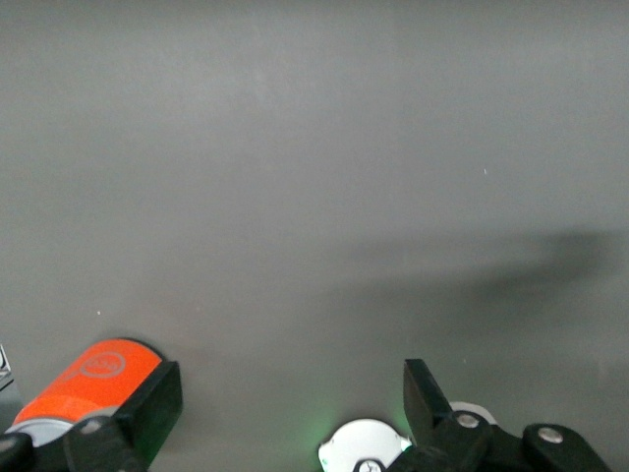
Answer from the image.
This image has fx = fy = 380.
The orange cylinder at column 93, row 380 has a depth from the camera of 59 cm.
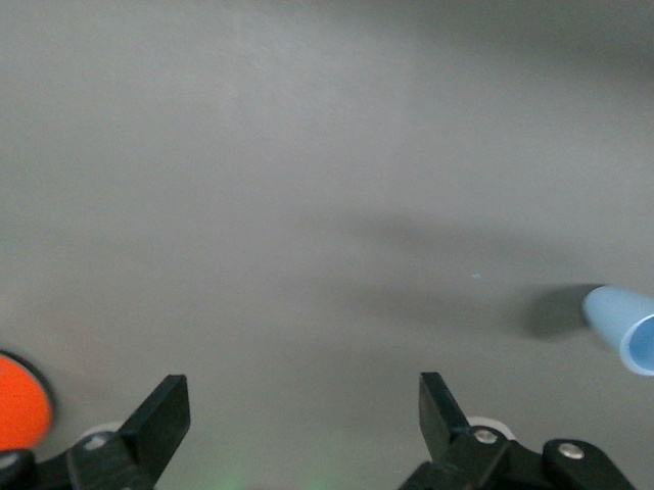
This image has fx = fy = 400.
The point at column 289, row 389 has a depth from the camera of 60 cm.
